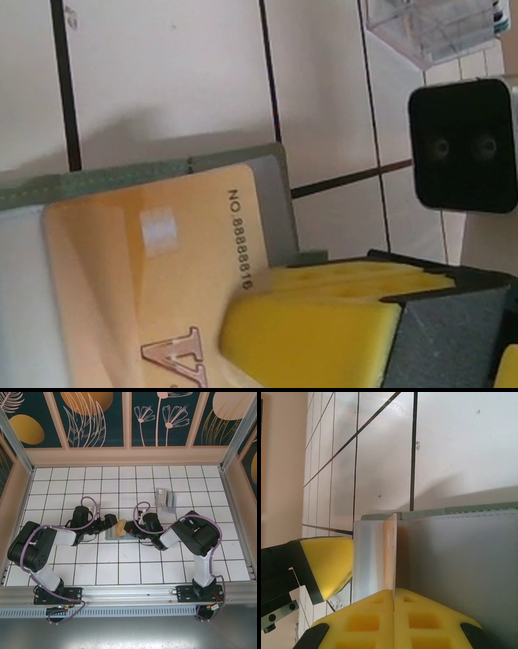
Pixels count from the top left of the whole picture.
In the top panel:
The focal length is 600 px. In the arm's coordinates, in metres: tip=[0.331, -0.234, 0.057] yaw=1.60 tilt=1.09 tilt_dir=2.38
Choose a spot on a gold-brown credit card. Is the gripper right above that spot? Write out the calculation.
Gold-brown credit card: pixel (152, 347)
Spot straight below the gripper: (30, 352)
Error right in the picture ≈ 0.028 m
Error up in the picture ≈ -0.001 m
Picture right, in the arm's axes = (cos(yaw), sin(yaw)) = (cos(1.60), sin(1.60)) = (-0.029, 1.000)
Picture up, in the arm's axes = (-sin(yaw), cos(yaw)) = (-1.000, -0.029)
Move = error right × picture right + error up × picture up = 0.028 × (-0.029, 1.000) + (-0.001) × (-1.000, -0.029) = (0.000, 0.028) m
Target = tip + move = (0.331, -0.234) + (0.000, 0.028) = (0.331, -0.206) m
Distance to move = √(0.000² + 0.028²) = 0.028 m
Lined up (within 0.02 m)? 0.028 ≥ 0.02, so no
